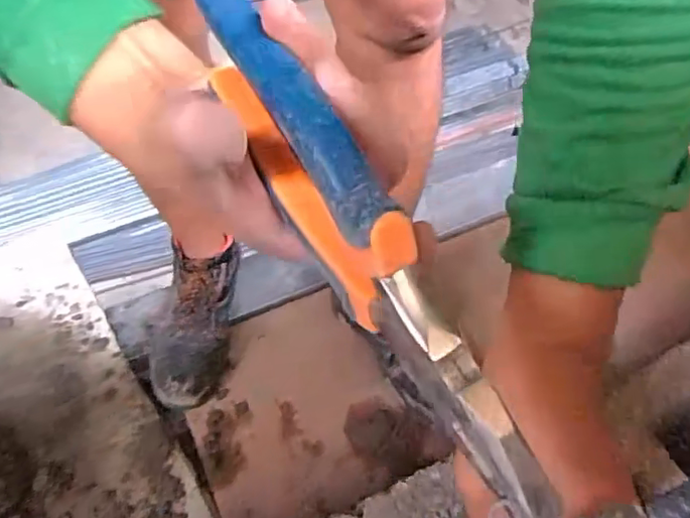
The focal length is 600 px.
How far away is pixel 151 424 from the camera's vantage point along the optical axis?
0.794 meters

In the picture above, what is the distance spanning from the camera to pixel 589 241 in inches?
10.43

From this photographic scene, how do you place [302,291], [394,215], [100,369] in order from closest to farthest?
1. [394,215]
2. [100,369]
3. [302,291]

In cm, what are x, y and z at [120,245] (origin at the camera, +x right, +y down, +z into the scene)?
(-90.0, -5.4, 237.5)

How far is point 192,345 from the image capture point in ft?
2.648

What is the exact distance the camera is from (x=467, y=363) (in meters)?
0.187

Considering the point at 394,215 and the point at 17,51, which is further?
the point at 17,51

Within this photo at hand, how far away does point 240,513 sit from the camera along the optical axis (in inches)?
28.88

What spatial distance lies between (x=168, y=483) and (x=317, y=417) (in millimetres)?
204

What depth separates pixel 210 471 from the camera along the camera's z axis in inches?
29.91

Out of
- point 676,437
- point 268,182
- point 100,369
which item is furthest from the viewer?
point 100,369

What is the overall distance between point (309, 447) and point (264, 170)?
0.619 metres

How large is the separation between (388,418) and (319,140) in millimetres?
672

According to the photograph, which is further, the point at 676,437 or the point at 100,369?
the point at 100,369

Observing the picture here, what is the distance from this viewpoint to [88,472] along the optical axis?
753mm

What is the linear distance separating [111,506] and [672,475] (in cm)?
62.8

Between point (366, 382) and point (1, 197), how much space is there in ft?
7.494

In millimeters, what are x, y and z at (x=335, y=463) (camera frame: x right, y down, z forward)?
(-13, 262, 782)

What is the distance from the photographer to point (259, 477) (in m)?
0.763

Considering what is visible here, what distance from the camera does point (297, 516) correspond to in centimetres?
74.1

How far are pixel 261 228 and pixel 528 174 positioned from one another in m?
0.131

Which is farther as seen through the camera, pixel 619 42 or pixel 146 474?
pixel 146 474

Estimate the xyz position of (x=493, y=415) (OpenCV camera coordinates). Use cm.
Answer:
(4.3, 4.6, 17.8)
